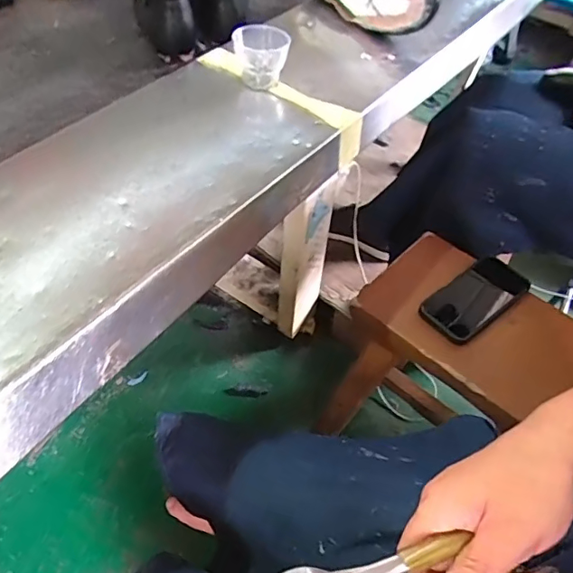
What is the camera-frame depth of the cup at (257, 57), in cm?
62.3
